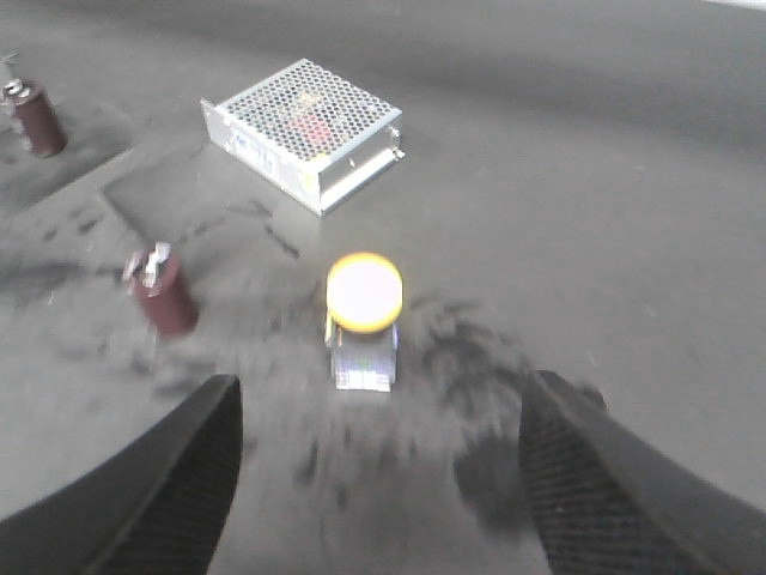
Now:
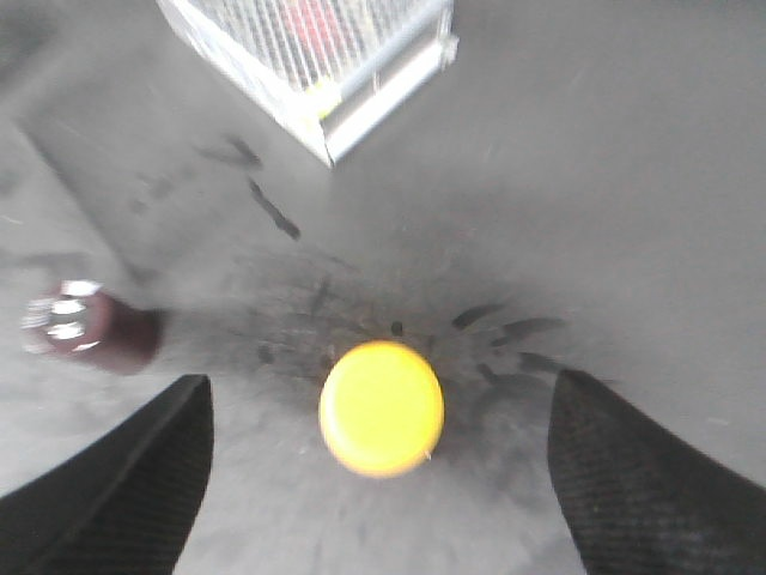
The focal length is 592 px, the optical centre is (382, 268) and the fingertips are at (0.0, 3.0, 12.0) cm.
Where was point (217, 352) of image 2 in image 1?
[239, 326]
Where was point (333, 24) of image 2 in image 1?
[326, 127]
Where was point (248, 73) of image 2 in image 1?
[267, 153]
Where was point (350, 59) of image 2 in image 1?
[337, 144]
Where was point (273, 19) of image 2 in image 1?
[286, 125]
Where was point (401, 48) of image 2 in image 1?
[370, 139]
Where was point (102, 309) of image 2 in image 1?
[172, 270]
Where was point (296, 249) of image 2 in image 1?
[296, 265]
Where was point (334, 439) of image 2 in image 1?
[334, 311]
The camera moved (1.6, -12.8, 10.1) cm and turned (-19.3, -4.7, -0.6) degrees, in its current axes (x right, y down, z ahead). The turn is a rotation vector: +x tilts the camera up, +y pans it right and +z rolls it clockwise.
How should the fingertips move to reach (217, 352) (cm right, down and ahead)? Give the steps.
In image 1: (239, 326)
Lens distortion: small
Corrected for the turn = (239, 326) rotated by (19.3, 4.7, 0.6) degrees = (288, 123)
Shift in y = 123 − 352 = -229 px
Pixels from centre = 123 − 268 = -145 px
Depth = (focal length × move down − pixels from centre × move ahead) ÷ shift = (592 × (-12.8) − (-145) × 10.1) ÷ (-229) = (-7577.6 − (-1464.5)) ÷ (-229) = -6113.1 ÷ (-229) = 26.7 cm
Right of the camera = (x − centre x) × depth ÷ focal length = (217 − 382) × 26.7 ÷ 592 = -7.4 cm
Down from the camera = (y − centre y) × depth ÷ focal length = (352 − 268) × 26.7 ÷ 592 = 3.8 cm
From the fingertips = (right, down, depth) − fingertips = (-7.4, 3.8, 26.7) − (0.0, 3.0, 12.0) = (-7.4, 0.8, 14.7) cm
If I closed now, would that point be between the fingertips? no
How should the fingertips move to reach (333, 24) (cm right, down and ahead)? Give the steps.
In image 1: (326, 127)
Lens distortion: small
Corrected for the turn = (326, 127) rotated by (19.3, 4.7, 0.6) degrees = (373, -111)
Shift in y = -111 − 24 = -135 px
Pixels from centre = -111 − 268 = -379 px
Depth = (focal length × move down − pixels from centre × move ahead) ÷ shift = (592 × (-12.8) − (-379) × 10.1) ÷ (-135) = (-7577.6 − (-3827.9)) ÷ (-135) = -3749.7 ÷ (-135) = 27.8 cm
Right of the camera = (x − centre x) × depth ÷ focal length = (333 − 382) × 27.8 ÷ 592 = -2.3 cm
Down from the camera = (y − centre y) × depth ÷ focal length = (24 − 268) × 27.8 ÷ 592 = -11.5 cm
From the fingertips = (right, down, depth) − fingertips = (-2.3, -11.5, 27.8) − (0.0, 3.0, 12.0) = (-2.3, -14.5, 15.8) cm
If I closed now, would that point be between the fingertips? no
